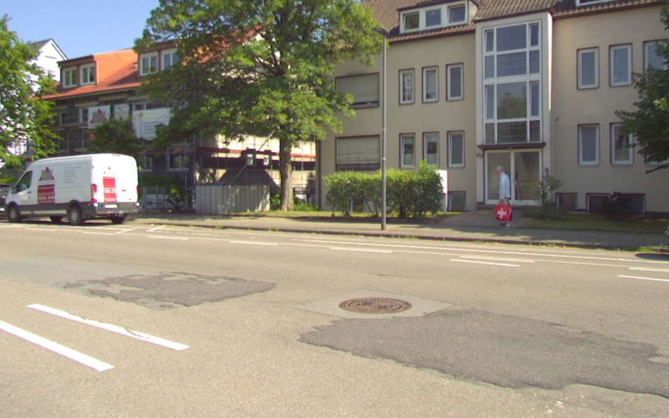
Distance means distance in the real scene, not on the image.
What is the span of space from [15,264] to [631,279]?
10466 mm

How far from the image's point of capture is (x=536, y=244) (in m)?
14.0

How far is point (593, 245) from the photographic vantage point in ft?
43.8

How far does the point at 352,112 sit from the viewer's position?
26789mm

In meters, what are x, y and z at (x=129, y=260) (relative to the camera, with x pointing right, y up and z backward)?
(-3.97, -0.95, -11.18)

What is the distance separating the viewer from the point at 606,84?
21101 millimetres

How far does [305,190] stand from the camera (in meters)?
40.5

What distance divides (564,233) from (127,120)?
2632 cm

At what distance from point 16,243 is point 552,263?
1271 cm

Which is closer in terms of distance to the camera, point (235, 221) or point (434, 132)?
point (235, 221)

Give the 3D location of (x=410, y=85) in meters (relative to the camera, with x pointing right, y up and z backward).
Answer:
(3.40, 5.39, -25.43)

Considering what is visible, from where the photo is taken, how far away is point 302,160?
132ft

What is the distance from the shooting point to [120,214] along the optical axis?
2065 cm

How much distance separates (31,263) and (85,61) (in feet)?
98.1

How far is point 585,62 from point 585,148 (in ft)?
10.4

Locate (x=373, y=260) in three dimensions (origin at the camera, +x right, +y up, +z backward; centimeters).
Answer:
(72, -92, -1065)

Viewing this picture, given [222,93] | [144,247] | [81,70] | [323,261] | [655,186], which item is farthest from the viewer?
[81,70]

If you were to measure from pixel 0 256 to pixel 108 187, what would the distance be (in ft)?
28.7

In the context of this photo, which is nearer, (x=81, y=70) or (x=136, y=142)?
(x=136, y=142)

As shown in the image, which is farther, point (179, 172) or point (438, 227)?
point (179, 172)

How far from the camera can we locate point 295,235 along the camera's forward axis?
55.4 ft

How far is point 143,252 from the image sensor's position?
1219 cm

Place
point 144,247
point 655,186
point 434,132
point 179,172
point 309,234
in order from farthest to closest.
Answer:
1. point 179,172
2. point 434,132
3. point 655,186
4. point 309,234
5. point 144,247
